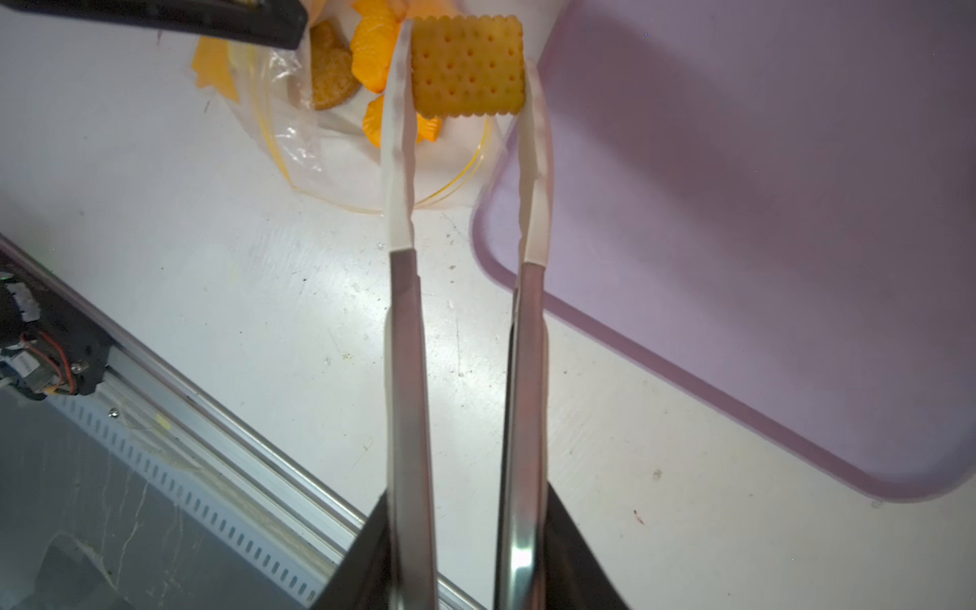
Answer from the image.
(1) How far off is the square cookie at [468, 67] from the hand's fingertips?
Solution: I estimate 142 millimeters.
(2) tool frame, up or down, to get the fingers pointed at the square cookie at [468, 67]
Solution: You'd move up.
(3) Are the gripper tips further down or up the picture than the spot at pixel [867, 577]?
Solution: In the picture, the gripper tips appear further up.
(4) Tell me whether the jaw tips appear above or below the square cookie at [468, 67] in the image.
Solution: The jaw tips appear below the square cookie at [468, 67] in the image.
